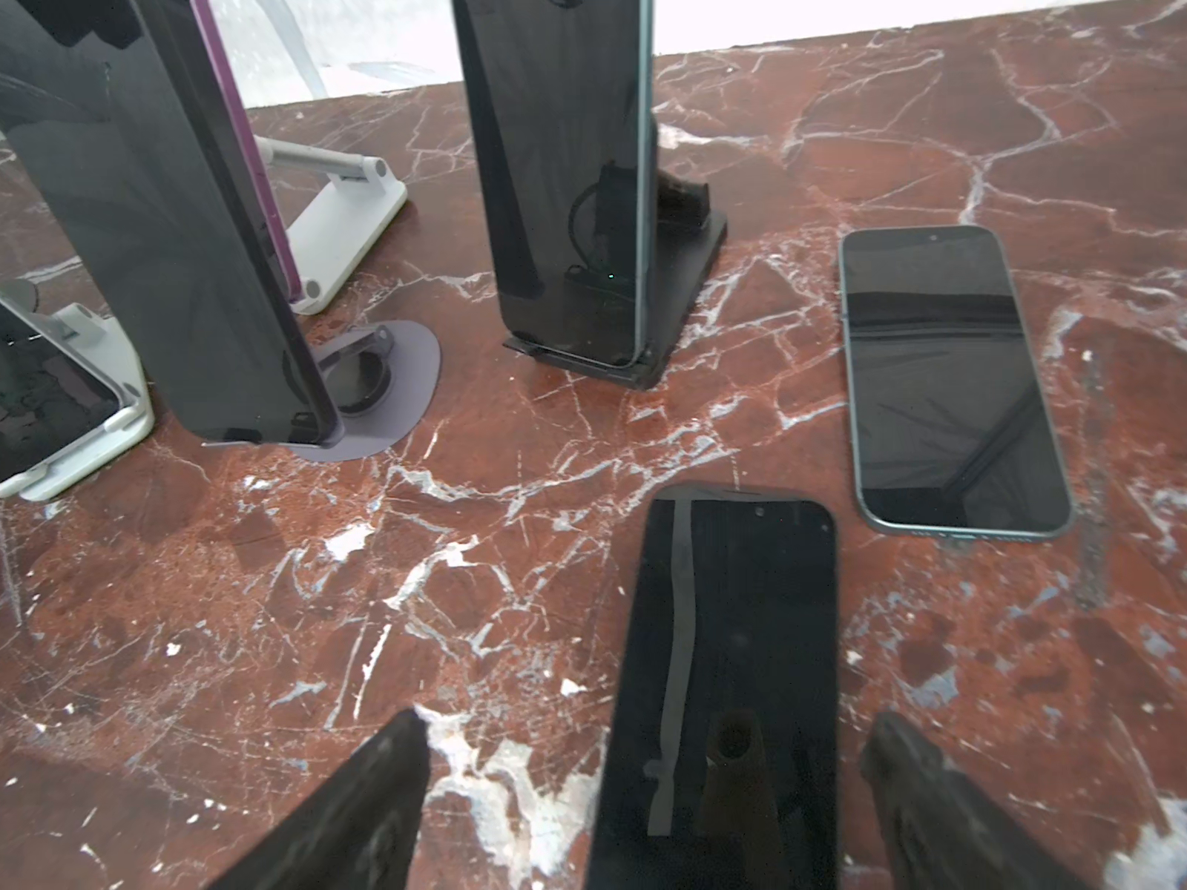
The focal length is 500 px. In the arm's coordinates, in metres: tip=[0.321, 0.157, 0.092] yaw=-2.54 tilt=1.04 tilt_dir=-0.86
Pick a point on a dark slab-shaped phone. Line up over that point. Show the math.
Dark slab-shaped phone: at (719, 767)
Going straight down, the gripper lands at: (676, 755)
Offset right in the image: about 0.014 m
Offset up in the image: about -0.003 m
Image right, in the arm's axes = (cos(yaw), sin(yaw)) = (cos(-2.54), sin(-2.54)) = (-0.824, -0.566)
Image up, in the arm's axes = (-sin(yaw), cos(yaw)) = (0.566, -0.824)
Move = offset right * image right + offset up * image up = 0.014 * (-0.824, -0.566) + (-0.003) * (0.566, -0.824) = (-0.013, -0.005) m
New position = tip + move = (0.321, 0.157) + (-0.013, -0.005) = (0.308, 0.152) m
Length of the move = sqrt((-0.013)^2 + (-0.005)^2) = 0.014 m
Already lined up (within 0.02 m)? 0.014 < 0.02, so yes
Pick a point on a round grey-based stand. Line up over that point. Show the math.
Round grey-based stand: at (378, 428)
Going straight down, the gripper lands at: (676, 755)
Offset right in the image: about -0.140 m
Offset up in the image: about 0.133 m
Image right, in the arm's axes = (cos(yaw), sin(yaw)) = (cos(-2.54), sin(-2.54)) = (-0.824, -0.566)
Image up, in the arm's axes = (-sin(yaw), cos(yaw)) = (0.566, -0.824)
Move = offset right * image right + offset up * image up = -0.140 * (-0.824, -0.566) + 0.133 * (0.566, -0.824) = (0.191, -0.030) m
New position = tip + move = (0.321, 0.157) + (0.191, -0.030) = (0.512, 0.127) m
Length of the move = sqrt(0.191^2 + (-0.030)^2) = 0.193 m
Already lined up (within 0.02 m)? 0.193 >= 0.02, so no
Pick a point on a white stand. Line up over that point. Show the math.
White stand: at (334, 233)
Going straight down, the gripper lands at: (676, 755)
Offset right in the image: about -0.204 m
Offset up in the image: about 0.271 m
Image right, in the arm's axes = (cos(yaw), sin(yaw)) = (cos(-2.54), sin(-2.54)) = (-0.824, -0.566)
Image up, in the arm's axes = (-sin(yaw), cos(yaw)) = (0.566, -0.824)
Move = offset right * image right + offset up * image up = -0.204 * (-0.824, -0.566) + 0.271 * (0.566, -0.824) = (0.321, -0.108) m
New position = tip + move = (0.321, 0.157) + (0.321, -0.108) = (0.642, 0.049) m
Length of the move = sqrt(0.321^2 + (-0.108)^2) = 0.339 m
Already lined up (within 0.02 m)? 0.339 >= 0.02, so no
